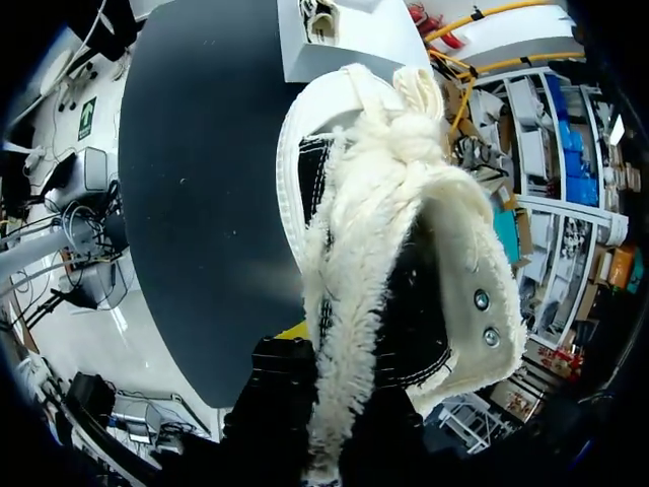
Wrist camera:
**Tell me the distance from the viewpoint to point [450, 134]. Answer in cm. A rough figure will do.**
145 cm

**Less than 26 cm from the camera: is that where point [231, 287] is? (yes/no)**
No

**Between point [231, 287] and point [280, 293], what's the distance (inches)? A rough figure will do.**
4 in

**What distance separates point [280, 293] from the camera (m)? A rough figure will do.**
0.44 m

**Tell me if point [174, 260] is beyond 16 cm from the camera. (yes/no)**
Yes

